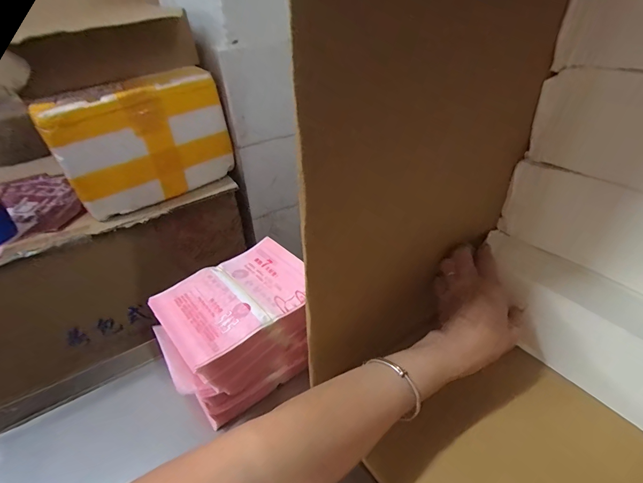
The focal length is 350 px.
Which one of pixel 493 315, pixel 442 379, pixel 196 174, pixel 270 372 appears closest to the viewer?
pixel 442 379

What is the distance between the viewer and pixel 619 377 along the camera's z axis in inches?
13.77

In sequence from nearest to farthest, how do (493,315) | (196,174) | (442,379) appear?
(442,379)
(493,315)
(196,174)

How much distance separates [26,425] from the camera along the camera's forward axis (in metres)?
0.374

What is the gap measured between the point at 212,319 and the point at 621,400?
0.423 meters

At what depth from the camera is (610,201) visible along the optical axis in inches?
15.26

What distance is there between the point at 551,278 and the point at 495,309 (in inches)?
5.32

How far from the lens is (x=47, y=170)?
28.28 inches

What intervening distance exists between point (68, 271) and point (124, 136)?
0.724 feet

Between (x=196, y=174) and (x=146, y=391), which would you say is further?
(x=196, y=174)

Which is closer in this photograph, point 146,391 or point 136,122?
point 146,391

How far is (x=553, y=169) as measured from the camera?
1.287 feet

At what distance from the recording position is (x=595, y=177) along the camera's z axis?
0.383m

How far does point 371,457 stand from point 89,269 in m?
0.493

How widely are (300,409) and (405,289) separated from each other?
236 millimetres

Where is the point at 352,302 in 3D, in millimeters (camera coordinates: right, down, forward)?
(38, 75, 426)

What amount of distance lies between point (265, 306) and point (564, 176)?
364 millimetres

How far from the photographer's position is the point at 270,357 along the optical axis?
37.5 centimetres

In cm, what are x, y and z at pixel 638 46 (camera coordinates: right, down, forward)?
(29.5, -18.1, 32.2)

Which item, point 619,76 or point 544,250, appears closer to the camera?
point 619,76

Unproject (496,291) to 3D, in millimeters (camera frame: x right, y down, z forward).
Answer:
(184, 52, 365)

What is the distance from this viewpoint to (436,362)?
12.45 inches

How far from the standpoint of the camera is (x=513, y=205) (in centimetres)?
43.6
